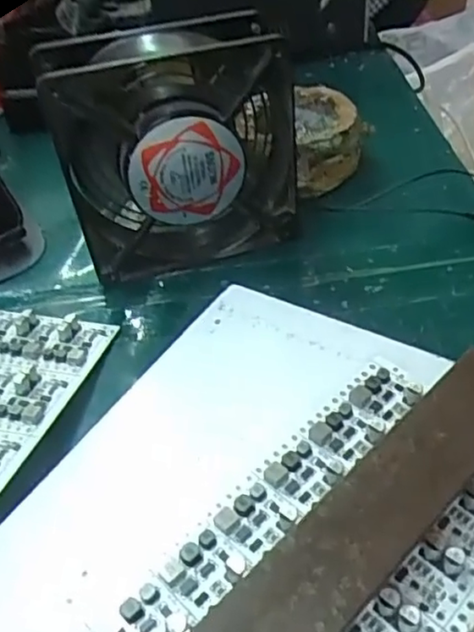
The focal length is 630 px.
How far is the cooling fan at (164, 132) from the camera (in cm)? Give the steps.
Edge pixels: (57, 157), (294, 104)
Actual size ≈ 13.1 cm
Apparent size = sqrt((294 - 57)^2 + (157 - 104)^2) = 243 px
Distance from the camera = focal length * actual size / apparent size = 630 * 13.1 / 243 = 34.0 cm
